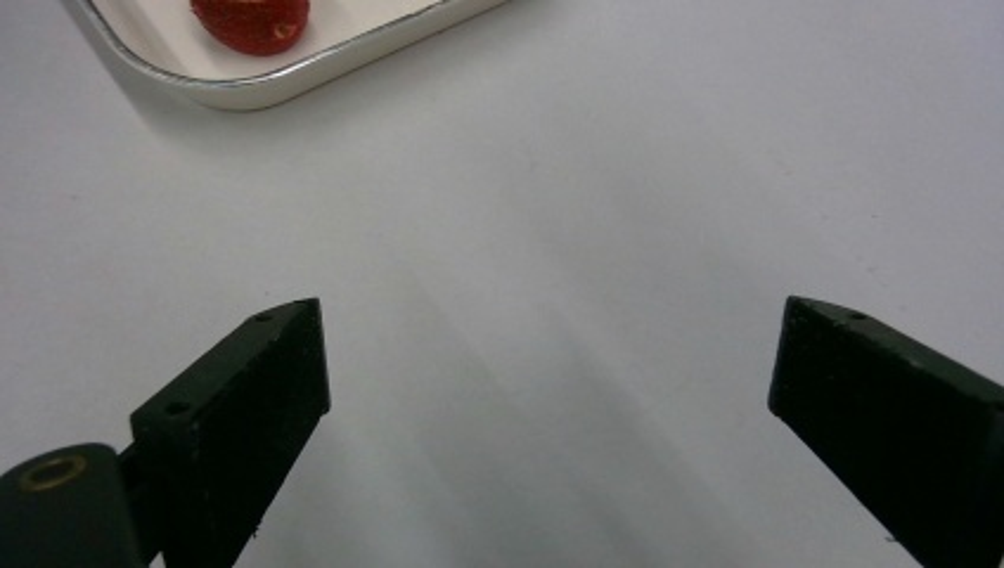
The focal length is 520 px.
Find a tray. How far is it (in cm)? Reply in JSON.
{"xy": [152, 29], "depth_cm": 14.8}
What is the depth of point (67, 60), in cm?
14.3
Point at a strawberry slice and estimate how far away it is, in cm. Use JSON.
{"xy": [256, 27], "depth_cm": 13.9}
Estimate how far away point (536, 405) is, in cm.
13.3
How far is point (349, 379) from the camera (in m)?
0.127
